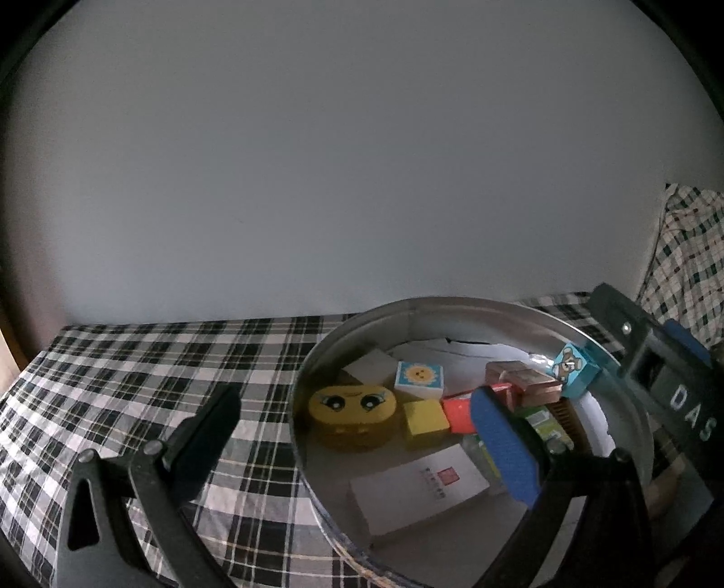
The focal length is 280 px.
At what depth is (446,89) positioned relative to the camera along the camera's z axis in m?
0.244

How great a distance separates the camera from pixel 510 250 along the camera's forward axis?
0.353m

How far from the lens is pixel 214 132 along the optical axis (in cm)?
26.0

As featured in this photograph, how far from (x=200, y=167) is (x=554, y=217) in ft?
1.655

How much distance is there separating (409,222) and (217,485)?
341 millimetres

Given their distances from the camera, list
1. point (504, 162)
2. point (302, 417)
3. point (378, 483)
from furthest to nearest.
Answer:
1. point (504, 162)
2. point (302, 417)
3. point (378, 483)

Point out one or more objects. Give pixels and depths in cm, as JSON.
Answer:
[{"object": "yellow face toy", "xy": [351, 407], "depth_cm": 18.4}]

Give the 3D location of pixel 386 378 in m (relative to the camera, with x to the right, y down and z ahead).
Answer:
(0.027, 0.059, 0.224)

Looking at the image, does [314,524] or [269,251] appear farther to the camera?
[269,251]

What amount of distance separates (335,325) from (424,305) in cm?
13.3

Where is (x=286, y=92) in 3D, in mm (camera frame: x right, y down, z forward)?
(-78, -250, 243)

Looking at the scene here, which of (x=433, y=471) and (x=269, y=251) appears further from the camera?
(x=269, y=251)

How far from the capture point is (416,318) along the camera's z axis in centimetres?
27.5

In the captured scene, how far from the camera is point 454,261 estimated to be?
1.175ft

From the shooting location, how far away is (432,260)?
35.6 cm

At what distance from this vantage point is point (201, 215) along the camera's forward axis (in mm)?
311

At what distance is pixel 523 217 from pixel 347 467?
0.378 m

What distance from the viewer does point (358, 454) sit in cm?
18.0
